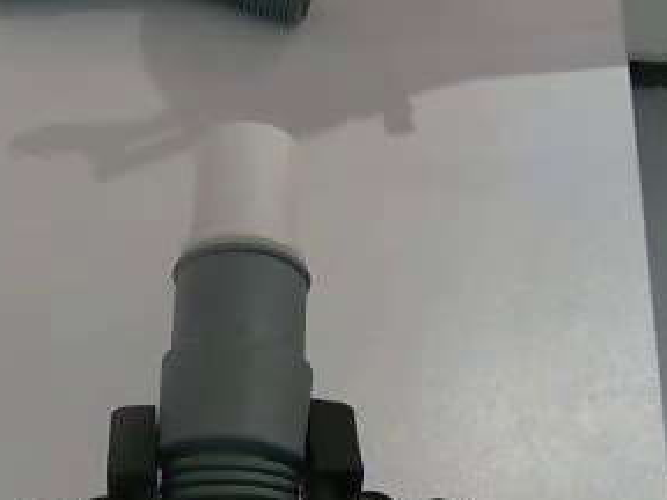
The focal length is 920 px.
Question: Am I right that point (x=575, y=3) is closer to the camera than point (x=531, y=304), or not? Write 1 for yes and 0 for no.
Answer: 0

Question: Can you tell if point (x=72, y=28) is closer to the camera than point (x=269, y=440)? Write 1 for yes and 0 for no.
Answer: 0

Question: In terms of distance to the camera, which is greater: point (x=656, y=123) or point (x=12, y=387)? Reply in plain English.
Answer: Point (x=656, y=123) is further away.

Question: Need depth of point (x=654, y=265) from the camera. (Unit: cm) Reply in plain English.
Answer: That's 132.4 cm.

